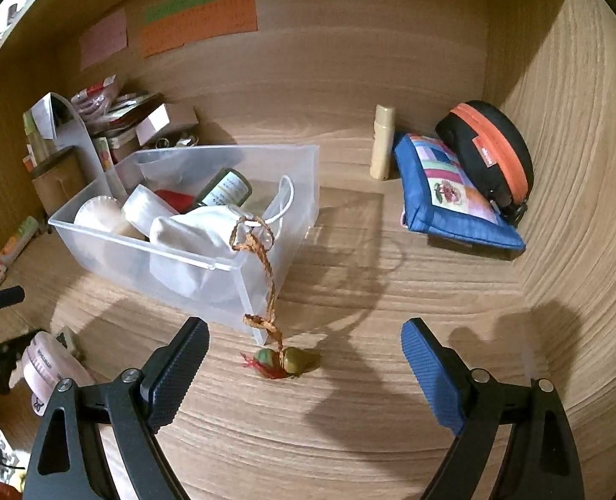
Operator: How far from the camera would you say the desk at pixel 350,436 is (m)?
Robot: 0.122 m
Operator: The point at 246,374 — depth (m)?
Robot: 0.154 m
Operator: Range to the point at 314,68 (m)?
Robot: 0.291 m
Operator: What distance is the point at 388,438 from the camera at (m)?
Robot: 0.119 m
